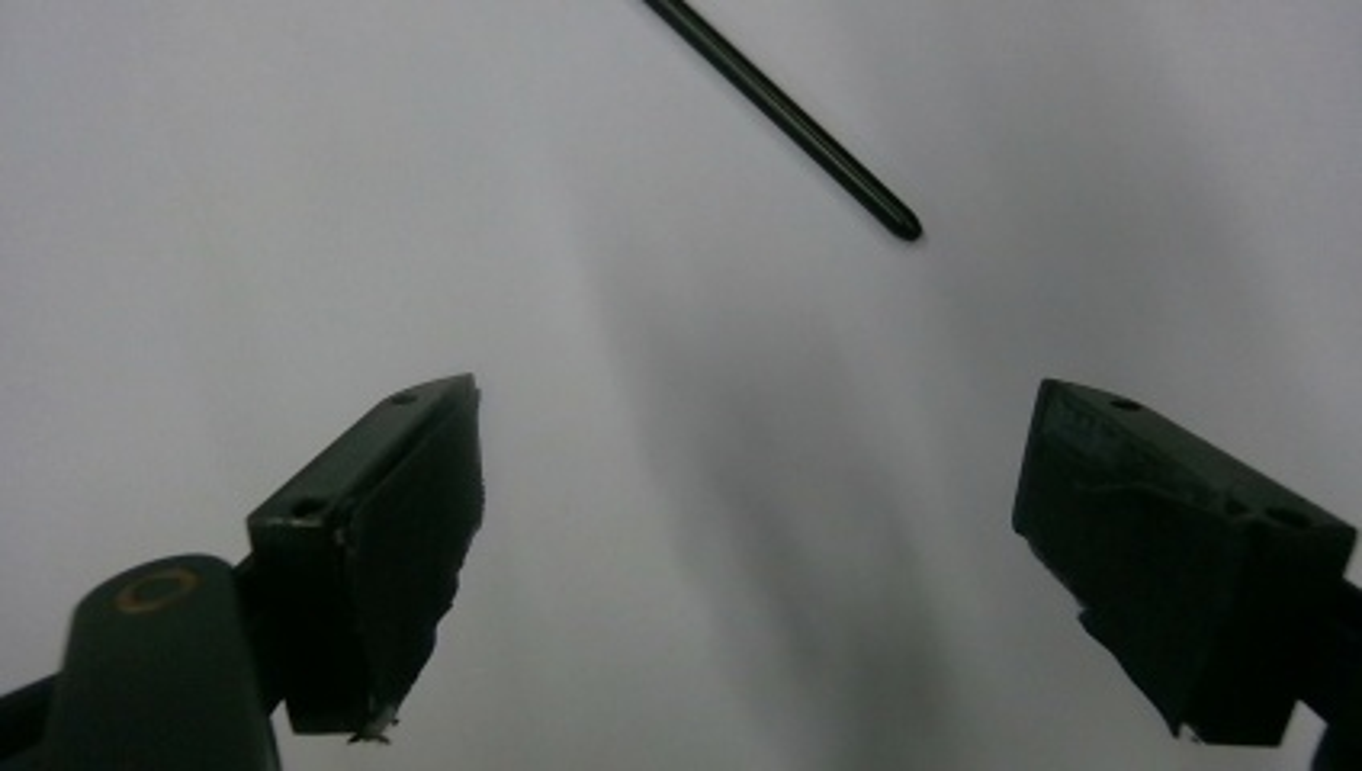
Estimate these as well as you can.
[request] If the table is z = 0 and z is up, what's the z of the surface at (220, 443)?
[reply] approx. 0.0 centimeters
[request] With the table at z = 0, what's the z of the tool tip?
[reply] approx. 3.8 centimeters
